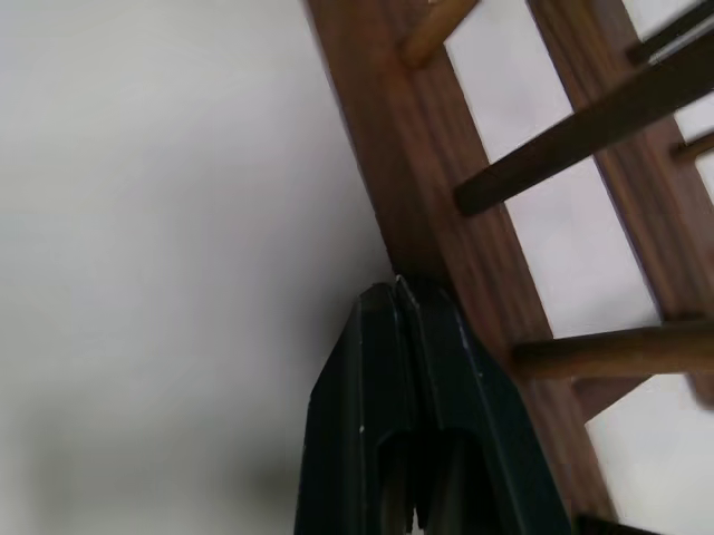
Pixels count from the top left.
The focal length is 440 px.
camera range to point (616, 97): 0.063 m
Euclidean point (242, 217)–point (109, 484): 0.058 m
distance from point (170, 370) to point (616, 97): 0.090 m
